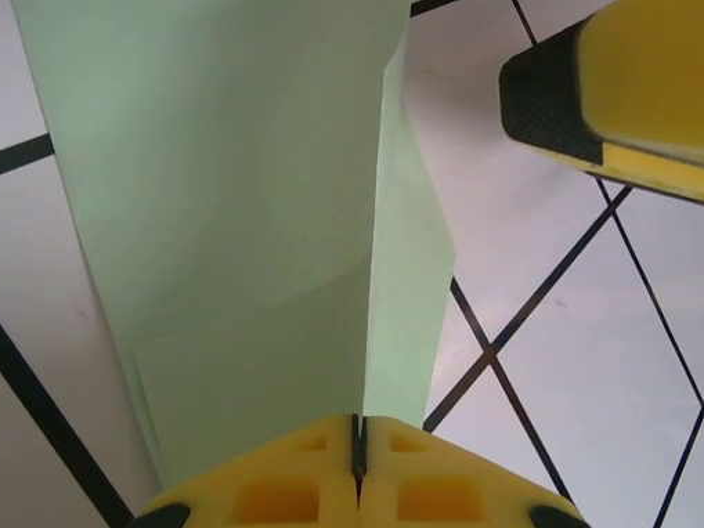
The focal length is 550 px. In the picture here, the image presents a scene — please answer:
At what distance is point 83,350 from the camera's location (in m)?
0.099

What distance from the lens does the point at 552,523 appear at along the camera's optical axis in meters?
0.062

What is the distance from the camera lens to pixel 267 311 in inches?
4.78

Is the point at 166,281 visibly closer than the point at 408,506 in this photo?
No

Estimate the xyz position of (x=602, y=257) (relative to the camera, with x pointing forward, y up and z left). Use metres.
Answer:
(0.210, 0.003, -0.096)

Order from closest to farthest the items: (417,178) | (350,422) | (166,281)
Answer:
(350,422) → (166,281) → (417,178)

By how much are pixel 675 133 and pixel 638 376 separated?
178 mm

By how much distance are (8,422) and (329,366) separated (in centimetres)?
6.4

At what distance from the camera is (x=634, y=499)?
0.195m

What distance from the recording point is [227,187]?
0.395ft

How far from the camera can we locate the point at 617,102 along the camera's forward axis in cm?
6.4

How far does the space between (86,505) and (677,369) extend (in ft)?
0.748

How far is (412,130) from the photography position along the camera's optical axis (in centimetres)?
15.9

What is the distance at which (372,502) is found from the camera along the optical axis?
6.6 centimetres

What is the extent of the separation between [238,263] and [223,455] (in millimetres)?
39

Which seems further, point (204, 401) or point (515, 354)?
point (515, 354)

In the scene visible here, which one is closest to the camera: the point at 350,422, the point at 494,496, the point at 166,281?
the point at 494,496

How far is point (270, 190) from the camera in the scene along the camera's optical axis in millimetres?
127

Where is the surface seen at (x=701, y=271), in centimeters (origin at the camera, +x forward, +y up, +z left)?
(26.4, -0.4, -17.0)

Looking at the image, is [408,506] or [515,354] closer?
[408,506]

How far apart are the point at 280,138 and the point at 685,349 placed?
0.207 meters

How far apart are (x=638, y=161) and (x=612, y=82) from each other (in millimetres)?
51

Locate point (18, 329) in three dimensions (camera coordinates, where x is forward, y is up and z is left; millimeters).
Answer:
(93, -11, 57)
